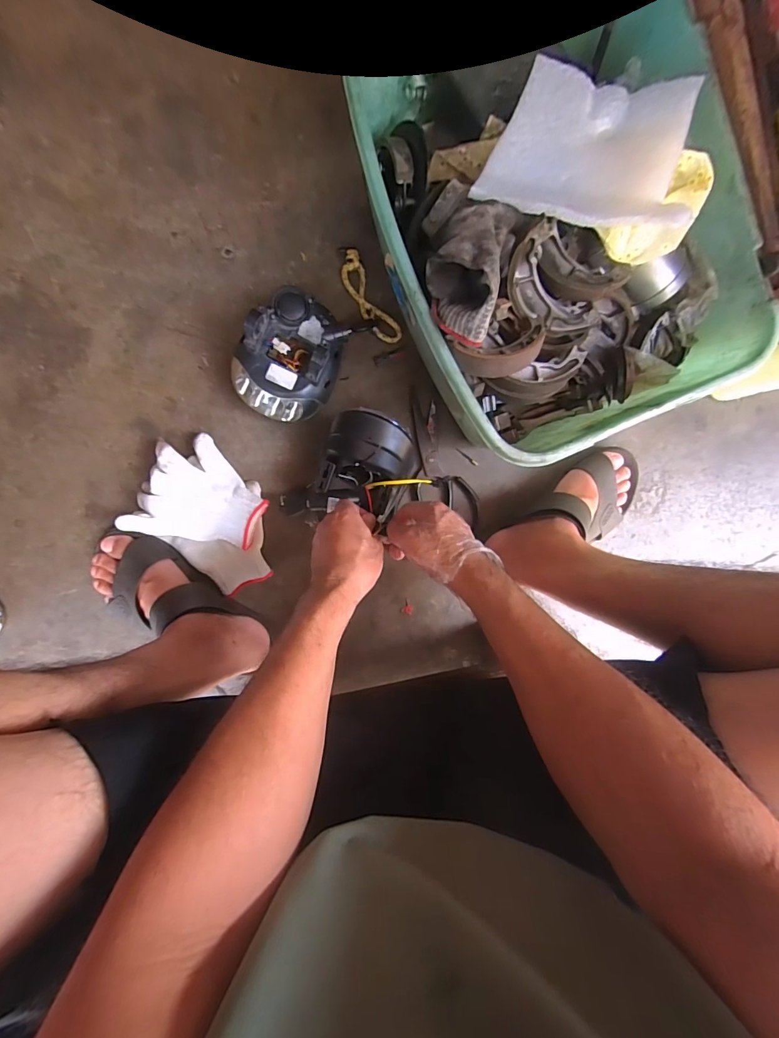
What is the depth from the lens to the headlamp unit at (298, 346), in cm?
48.7
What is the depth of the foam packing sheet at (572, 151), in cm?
37.5
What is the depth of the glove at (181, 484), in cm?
51.1
